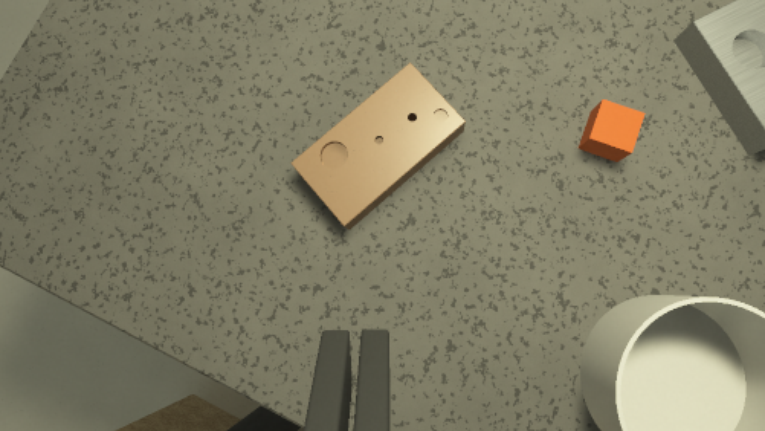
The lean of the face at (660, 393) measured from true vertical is 90 degrees.
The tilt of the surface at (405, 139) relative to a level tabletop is 0 degrees.
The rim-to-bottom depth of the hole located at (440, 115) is 3 mm.
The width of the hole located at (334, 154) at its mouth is 19 mm.
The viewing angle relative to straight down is 8 degrees.
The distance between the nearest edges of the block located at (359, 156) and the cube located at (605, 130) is 80 mm.
